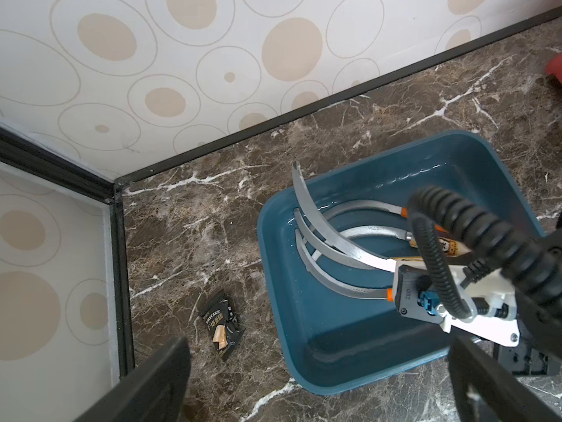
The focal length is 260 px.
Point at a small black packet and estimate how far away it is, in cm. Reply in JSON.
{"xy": [219, 318], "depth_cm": 38.5}
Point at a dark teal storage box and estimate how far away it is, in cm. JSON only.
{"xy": [350, 342], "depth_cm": 36.9}
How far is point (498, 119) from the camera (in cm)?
46.2
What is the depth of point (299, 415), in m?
0.355
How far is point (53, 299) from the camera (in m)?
0.390
